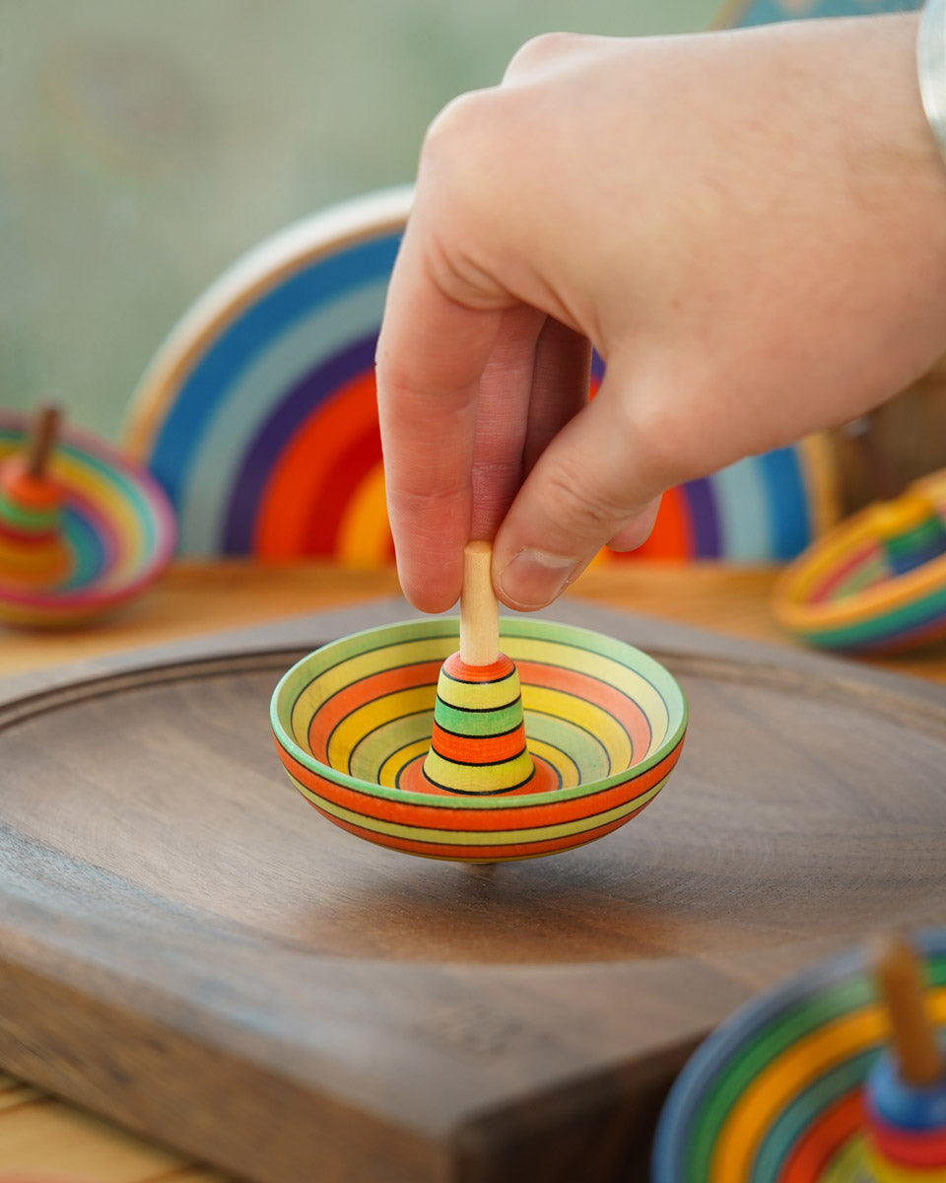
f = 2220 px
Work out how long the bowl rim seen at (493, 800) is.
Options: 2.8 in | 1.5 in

2.8 in

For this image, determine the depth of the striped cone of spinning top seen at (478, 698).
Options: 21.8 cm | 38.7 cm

38.7 cm

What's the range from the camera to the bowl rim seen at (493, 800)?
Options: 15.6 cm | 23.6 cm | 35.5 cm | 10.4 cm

35.5 cm

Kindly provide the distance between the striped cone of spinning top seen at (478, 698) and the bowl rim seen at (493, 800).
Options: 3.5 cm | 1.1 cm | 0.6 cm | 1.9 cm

3.5 cm

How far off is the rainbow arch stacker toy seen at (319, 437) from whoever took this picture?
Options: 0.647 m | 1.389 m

0.647 m

